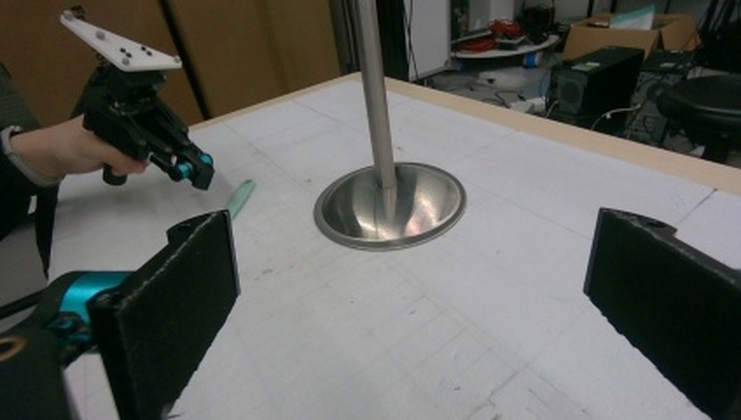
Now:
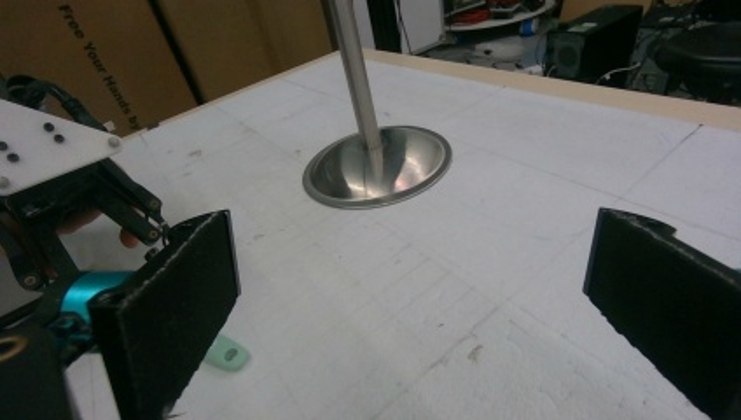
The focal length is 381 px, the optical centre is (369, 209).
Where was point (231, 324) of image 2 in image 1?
[237, 368]
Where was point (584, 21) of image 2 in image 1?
[588, 61]
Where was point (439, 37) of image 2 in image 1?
[445, 63]
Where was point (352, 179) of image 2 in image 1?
[363, 217]
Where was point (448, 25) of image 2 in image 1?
[454, 51]
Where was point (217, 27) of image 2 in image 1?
[227, 38]
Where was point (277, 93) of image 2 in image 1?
[287, 115]
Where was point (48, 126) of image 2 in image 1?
moved
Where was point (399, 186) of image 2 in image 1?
[412, 229]
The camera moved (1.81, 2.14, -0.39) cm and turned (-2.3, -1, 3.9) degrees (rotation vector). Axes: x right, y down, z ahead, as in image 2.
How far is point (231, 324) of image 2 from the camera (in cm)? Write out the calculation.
In image 1: (237, 368)
Lens distortion: small
Without the rotation = (237, 368) rotated by (2.3, 1, -3.9) degrees = (257, 358)
Disparity in y = 358 - 324 = 34 px
Pixels from centre = 358 - 209 = 149 px
Depth = (focal length * move down - pixels from centre * move ahead) / disparity = (381 * 2.14 - 149 * (-0.39)) / 34 = (815.34 - (-58.11)) / 34 = 873.45 / 34 = 25.7 cm
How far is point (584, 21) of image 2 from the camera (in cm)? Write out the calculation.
In image 1: (588, 61)
Lens distortion: small
Without the rotation = (588, 61) rotated by (2.3, 1, -3.9) degrees = (589, 26)
Disparity in x = 589 - 584 = 5 px, too small to triangulate
Depth by eye ≈ 146.9 cm
